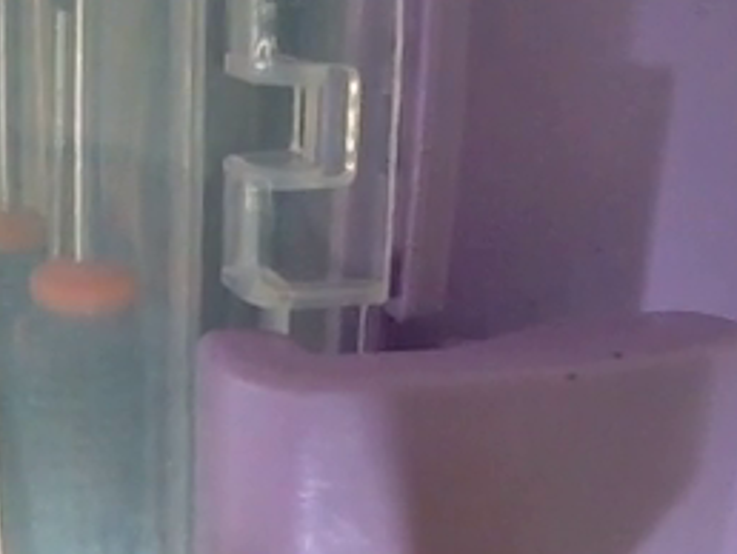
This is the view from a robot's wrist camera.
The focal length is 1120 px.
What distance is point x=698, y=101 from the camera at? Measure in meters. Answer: 0.130 m
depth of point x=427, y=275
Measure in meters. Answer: 0.113 m
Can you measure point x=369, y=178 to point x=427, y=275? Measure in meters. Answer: 0.012 m
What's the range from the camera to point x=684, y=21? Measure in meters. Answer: 0.127 m
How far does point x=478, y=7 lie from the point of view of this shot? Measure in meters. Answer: 0.112 m
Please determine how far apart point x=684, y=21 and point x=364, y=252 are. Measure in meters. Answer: 0.047 m
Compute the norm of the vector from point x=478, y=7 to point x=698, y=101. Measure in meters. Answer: 0.033 m
